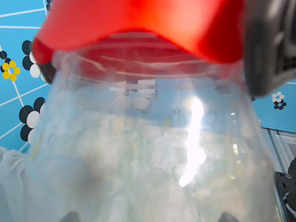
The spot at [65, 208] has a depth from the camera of 175mm.
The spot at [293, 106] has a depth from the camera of 689mm.
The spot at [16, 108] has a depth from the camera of 573mm.
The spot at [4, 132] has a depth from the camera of 551mm.
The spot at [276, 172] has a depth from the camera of 547mm.
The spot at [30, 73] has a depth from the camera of 597mm.
